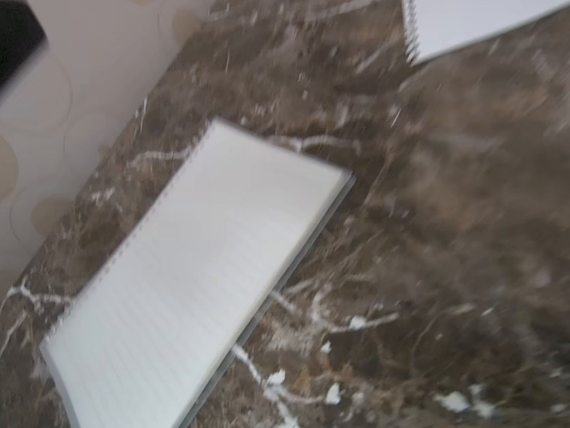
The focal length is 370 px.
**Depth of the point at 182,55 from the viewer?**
Roughly 24.4 in from the viewpoint.

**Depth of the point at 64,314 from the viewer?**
Roughly 14.8 in from the viewpoint.

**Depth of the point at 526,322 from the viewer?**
Roughly 6.5 in from the viewpoint.

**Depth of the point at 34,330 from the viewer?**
Roughly 15.5 in from the viewpoint.

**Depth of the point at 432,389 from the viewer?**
Roughly 6.7 in from the viewpoint.

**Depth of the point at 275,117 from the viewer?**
Roughly 14.4 in from the viewpoint.

